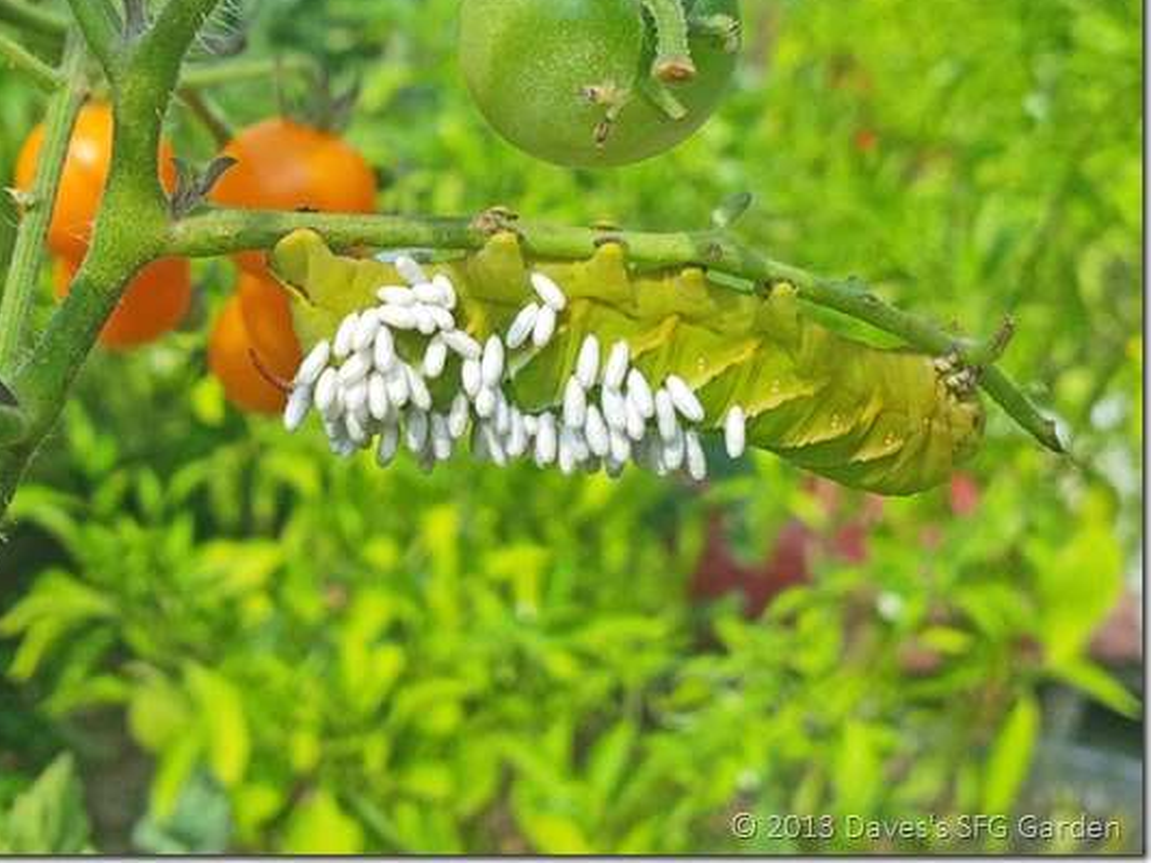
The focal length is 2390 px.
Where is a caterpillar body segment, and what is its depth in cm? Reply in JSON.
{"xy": [665, 342], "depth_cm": 22.5}
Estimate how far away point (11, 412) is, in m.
0.22
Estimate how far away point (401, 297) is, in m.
0.22
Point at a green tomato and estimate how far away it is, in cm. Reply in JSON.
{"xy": [585, 44], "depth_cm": 21.9}
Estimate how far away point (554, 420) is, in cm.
22.5
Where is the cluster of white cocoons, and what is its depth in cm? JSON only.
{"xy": [483, 407], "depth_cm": 22.0}
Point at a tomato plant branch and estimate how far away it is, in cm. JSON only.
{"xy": [641, 247], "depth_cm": 22.3}
